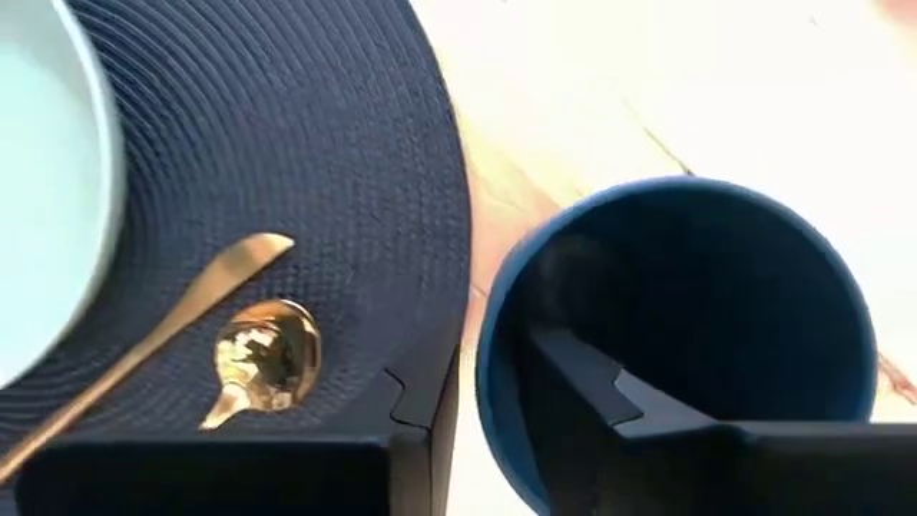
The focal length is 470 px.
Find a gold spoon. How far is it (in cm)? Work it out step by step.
Pixel: (268, 341)
Edge pixels: (216, 359), (316, 378)
Span in pixels = sqrt((316 - 216)^2 + (378 - 359)^2) = 102 px
Physical span: about 4.2 cm
Distance from the camera = focal length * physical span / span in pixels = 470 * 4.2 / 102 = 19.4 cm
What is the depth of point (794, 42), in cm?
18.3
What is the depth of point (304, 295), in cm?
19.7
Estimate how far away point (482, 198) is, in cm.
19.1
